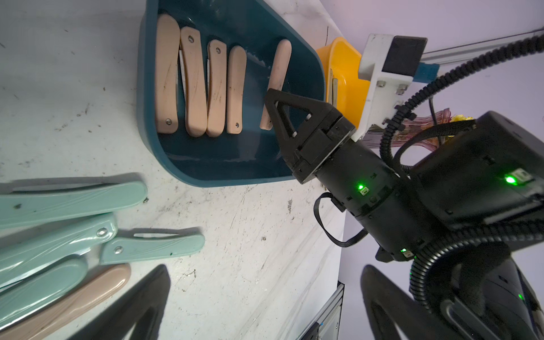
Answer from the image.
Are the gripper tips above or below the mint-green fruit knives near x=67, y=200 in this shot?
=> below
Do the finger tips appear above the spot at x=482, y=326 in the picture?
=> yes
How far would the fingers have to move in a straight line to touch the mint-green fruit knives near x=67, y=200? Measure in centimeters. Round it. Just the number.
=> 16
